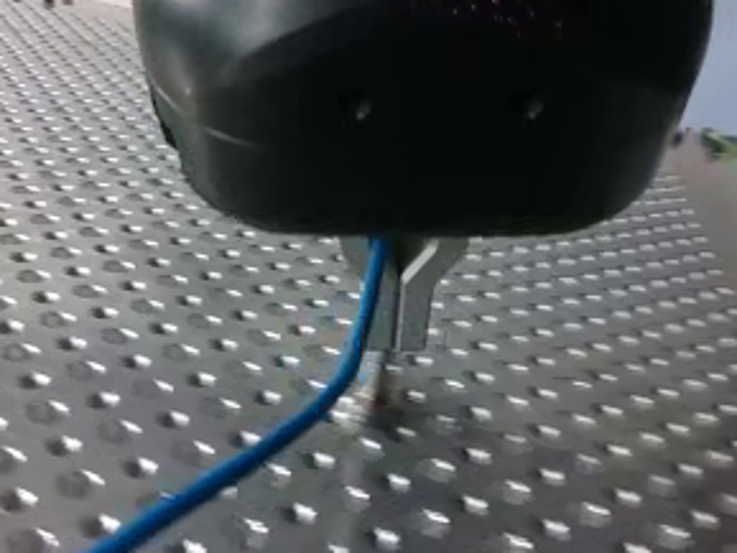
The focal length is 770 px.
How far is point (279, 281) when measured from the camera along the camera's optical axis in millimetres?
284

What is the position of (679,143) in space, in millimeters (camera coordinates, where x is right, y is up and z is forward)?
(227, 97, 580)

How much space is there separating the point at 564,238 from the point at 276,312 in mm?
165

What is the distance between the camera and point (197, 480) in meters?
0.186

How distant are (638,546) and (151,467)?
0.402 ft

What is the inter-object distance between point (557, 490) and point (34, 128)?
30.2 centimetres

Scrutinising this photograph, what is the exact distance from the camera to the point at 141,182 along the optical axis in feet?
1.125

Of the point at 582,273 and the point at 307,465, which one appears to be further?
the point at 582,273

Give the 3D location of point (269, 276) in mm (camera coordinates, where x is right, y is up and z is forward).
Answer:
(-37, 0, 287)

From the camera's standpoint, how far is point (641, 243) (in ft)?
1.258

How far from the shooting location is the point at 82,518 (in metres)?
0.170

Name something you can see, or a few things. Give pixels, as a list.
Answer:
- blue cable (299, 429)

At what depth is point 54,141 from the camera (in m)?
0.366

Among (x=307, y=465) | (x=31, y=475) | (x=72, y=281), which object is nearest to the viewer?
(x=31, y=475)

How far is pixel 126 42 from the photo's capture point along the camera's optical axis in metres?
0.559

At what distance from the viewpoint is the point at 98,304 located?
24.8 centimetres

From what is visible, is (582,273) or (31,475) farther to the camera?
(582,273)
